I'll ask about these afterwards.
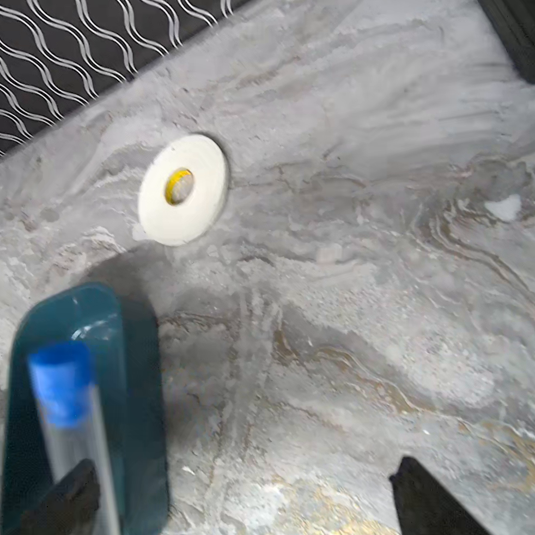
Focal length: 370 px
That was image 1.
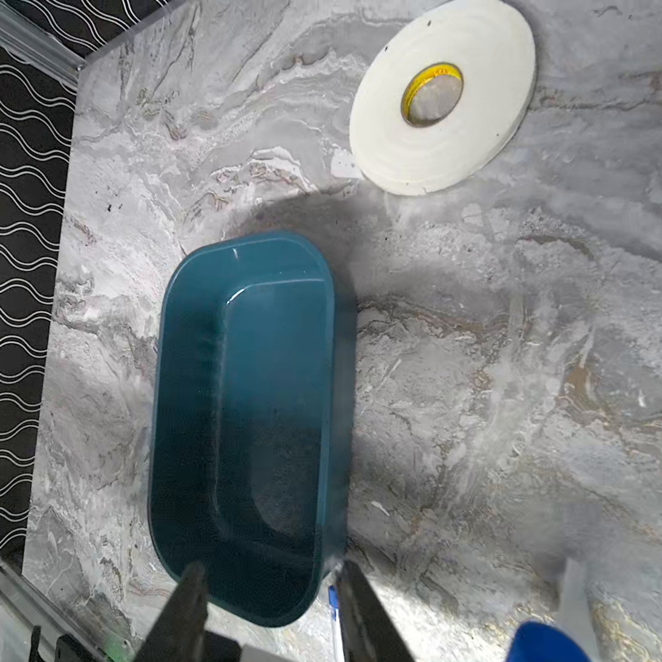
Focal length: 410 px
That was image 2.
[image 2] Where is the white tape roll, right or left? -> right
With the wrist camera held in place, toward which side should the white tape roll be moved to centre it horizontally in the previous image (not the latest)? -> right
